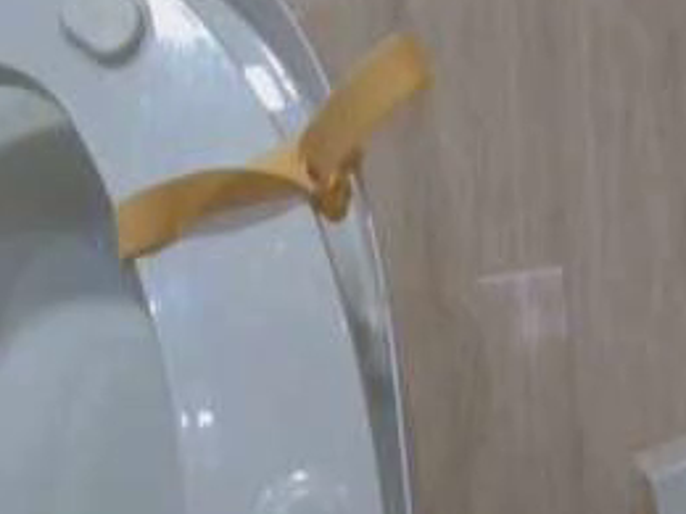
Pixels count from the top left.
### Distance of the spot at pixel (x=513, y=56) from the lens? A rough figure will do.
about 69 centimetres

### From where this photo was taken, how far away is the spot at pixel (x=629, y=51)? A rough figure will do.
about 67 centimetres

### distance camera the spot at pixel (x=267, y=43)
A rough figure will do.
about 41 centimetres

